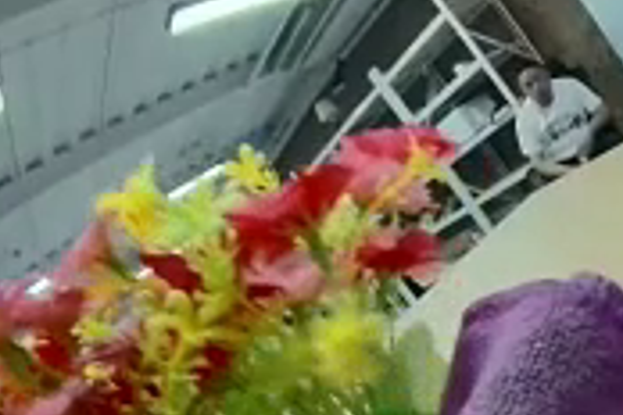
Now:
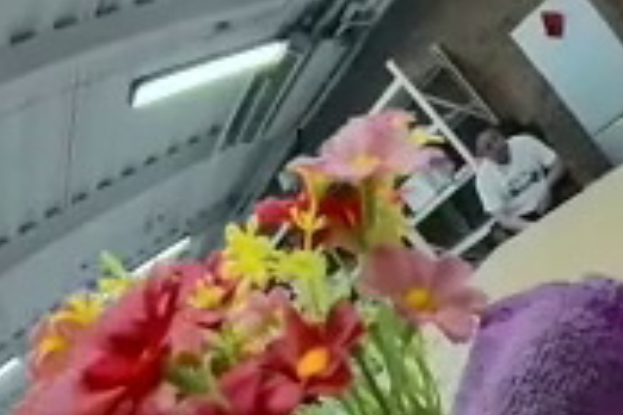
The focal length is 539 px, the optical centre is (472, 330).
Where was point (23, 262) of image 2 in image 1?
[57, 184]
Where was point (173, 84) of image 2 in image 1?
[212, 9]
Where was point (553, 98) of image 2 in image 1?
[601, 42]
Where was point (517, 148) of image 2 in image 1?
[560, 90]
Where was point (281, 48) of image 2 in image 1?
out of view
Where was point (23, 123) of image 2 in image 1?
[59, 47]
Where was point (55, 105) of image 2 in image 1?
[93, 29]
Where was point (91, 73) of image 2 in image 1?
out of view
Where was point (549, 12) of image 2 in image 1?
out of view
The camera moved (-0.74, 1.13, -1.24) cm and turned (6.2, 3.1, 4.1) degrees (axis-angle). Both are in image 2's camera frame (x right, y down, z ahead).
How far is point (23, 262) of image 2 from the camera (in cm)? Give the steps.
Same point in image 1: (57, 184)
Lens distortion: too large to triangulate
Depth by eye: about 345.4 cm
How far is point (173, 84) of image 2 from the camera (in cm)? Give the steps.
Same point in image 1: (212, 9)
Lens distortion: too large to triangulate
Depth by eye: about 284.3 cm
